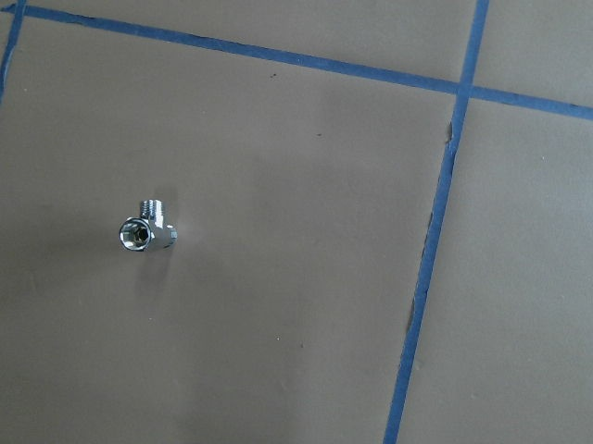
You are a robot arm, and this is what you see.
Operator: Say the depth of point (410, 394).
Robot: 34.8 cm
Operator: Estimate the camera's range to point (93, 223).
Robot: 37.4 cm
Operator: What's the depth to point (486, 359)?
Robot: 34.5 cm
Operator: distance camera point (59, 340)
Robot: 37.1 cm
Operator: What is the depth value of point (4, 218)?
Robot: 38.0 cm
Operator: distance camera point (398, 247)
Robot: 35.4 cm
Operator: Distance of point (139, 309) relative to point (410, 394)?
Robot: 23.8 cm
